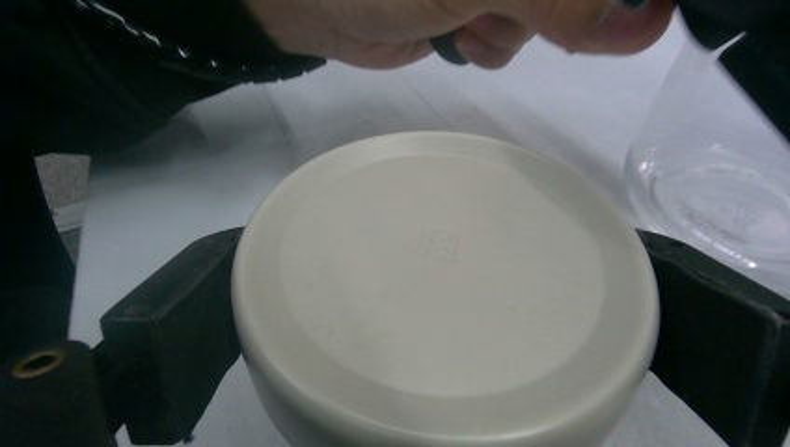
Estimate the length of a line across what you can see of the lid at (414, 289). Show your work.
Actual size ~ 7.2 cm
Edges: (231, 289), (656, 289)
Size in the image = 656 - 231 = 425 px
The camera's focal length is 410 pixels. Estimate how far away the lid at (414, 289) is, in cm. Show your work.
Depth = focal length * actual size / size in the image = 410 * 7.2 / 425 = 6.9 cm
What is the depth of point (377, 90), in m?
0.270
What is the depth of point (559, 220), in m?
0.080
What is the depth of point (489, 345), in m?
0.063
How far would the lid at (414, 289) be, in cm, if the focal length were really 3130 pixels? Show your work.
Depth = focal length * actual size / size in the image = 3130 * 7.2 / 425 = 53.0 cm
